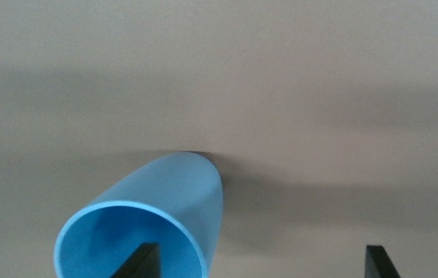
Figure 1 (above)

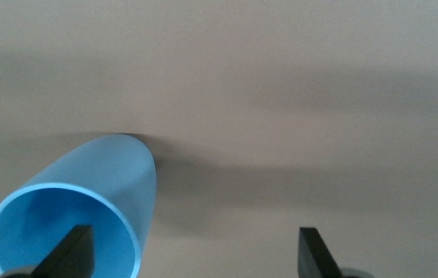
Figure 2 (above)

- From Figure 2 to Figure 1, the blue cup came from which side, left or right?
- left
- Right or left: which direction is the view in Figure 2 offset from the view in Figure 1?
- right
